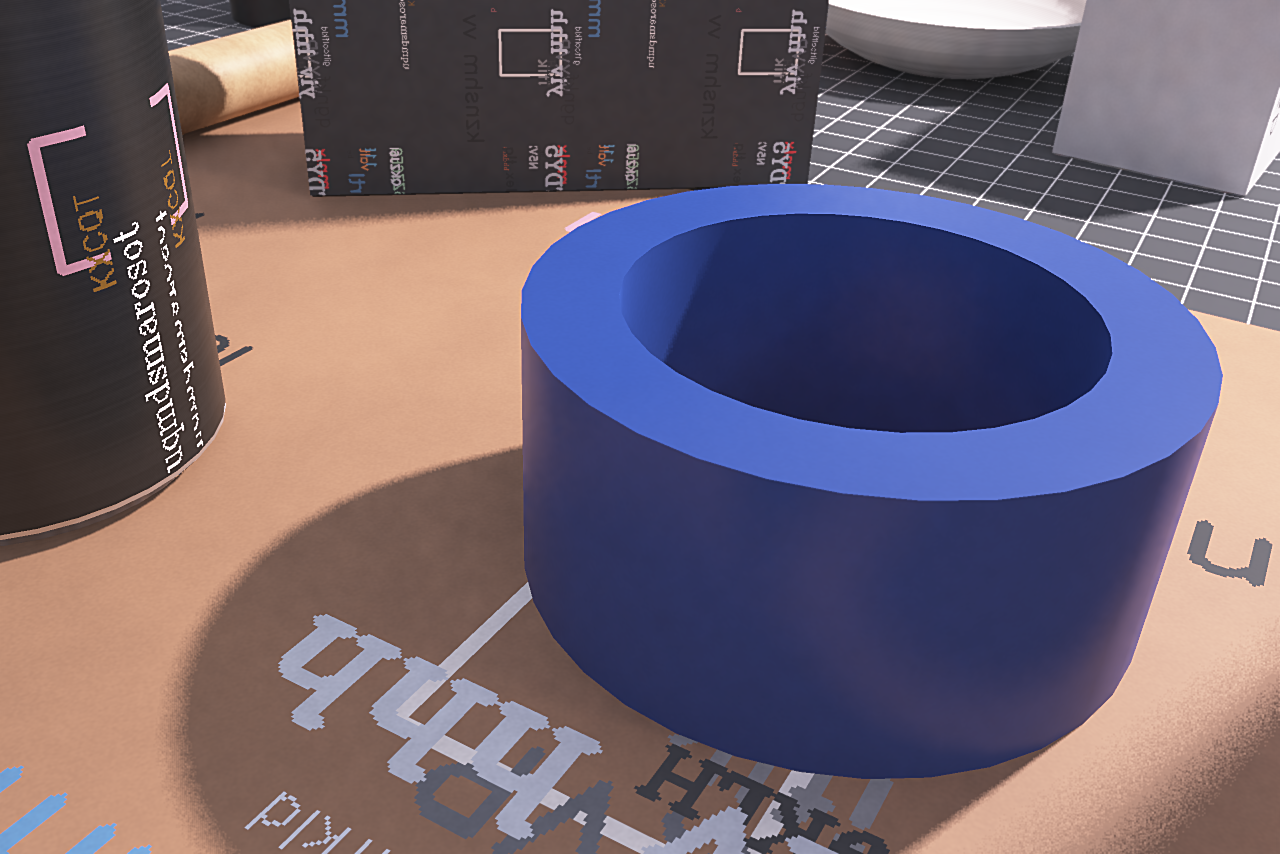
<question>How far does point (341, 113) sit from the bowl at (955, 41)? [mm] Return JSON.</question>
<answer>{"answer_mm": 231}</answer>
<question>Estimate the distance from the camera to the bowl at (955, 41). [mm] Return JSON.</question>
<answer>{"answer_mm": 442}</answer>
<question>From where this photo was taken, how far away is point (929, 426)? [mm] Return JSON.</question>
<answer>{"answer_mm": 237}</answer>
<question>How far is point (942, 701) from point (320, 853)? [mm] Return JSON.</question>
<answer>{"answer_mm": 84}</answer>
